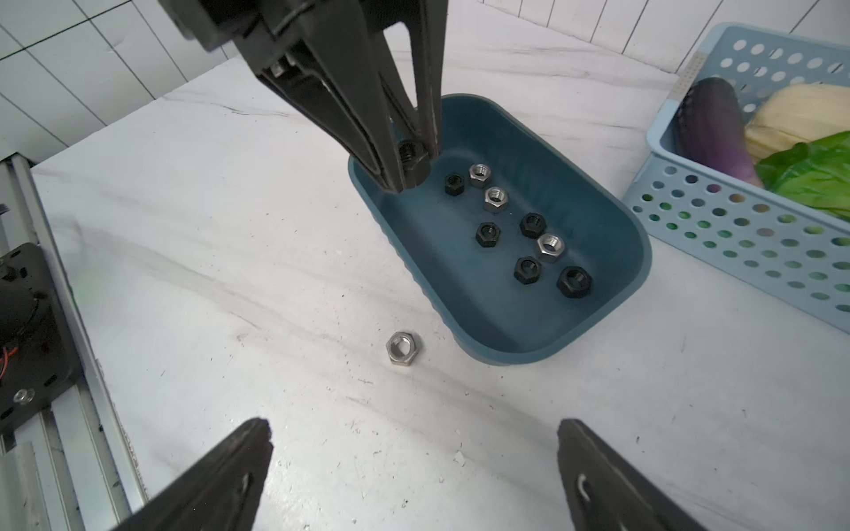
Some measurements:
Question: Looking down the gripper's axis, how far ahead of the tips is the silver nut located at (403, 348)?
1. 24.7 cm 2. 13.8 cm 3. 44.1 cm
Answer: 2.

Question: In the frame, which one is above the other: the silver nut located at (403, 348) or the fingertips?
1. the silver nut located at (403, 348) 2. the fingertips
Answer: 1.

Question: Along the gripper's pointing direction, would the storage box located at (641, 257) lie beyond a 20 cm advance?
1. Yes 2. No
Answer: 2.

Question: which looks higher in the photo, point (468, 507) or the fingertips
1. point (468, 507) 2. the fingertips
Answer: 2.

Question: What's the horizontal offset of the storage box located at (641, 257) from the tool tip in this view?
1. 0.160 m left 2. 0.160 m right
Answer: 2.

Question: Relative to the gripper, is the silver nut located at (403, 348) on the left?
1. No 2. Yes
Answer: 2.

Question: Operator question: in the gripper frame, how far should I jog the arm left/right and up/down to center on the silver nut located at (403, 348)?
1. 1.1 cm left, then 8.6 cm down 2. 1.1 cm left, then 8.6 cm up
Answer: 1.

